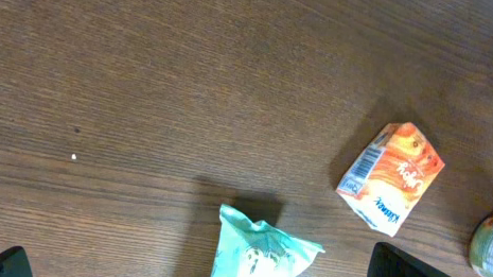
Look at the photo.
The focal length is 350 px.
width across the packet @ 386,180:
5.6 centimetres
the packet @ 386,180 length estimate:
8.0 centimetres
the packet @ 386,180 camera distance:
25.6 centimetres
